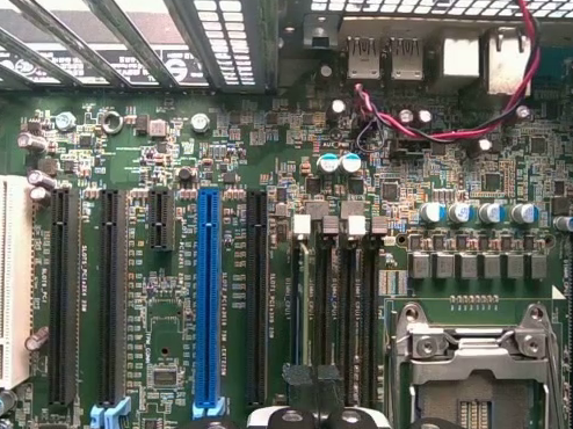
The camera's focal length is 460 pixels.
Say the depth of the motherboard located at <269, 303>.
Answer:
Depth: 20.2 centimeters.
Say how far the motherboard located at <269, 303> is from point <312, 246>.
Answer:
3.1 centimeters or so.
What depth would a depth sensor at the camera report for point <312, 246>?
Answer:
Estimated at 20.0 centimeters.
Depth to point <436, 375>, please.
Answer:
That's 19.4 centimeters.
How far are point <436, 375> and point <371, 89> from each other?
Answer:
Approximately 12.6 centimeters.
